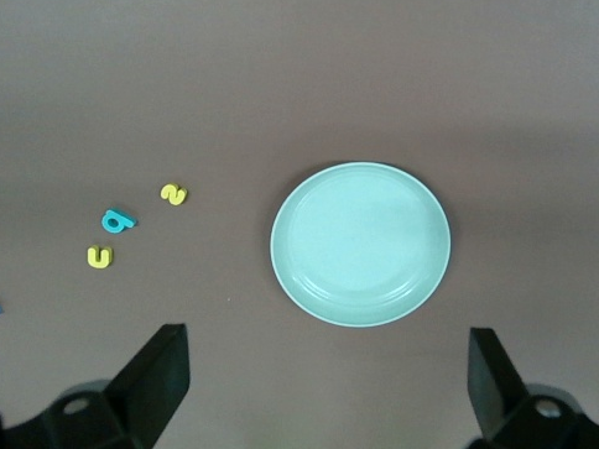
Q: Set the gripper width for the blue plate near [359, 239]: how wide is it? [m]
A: Measured across, the blue plate near [359, 239] comes to 0.196 meters.
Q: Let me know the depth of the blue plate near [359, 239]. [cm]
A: The blue plate near [359, 239] has a depth from the camera of 54.6 centimeters.
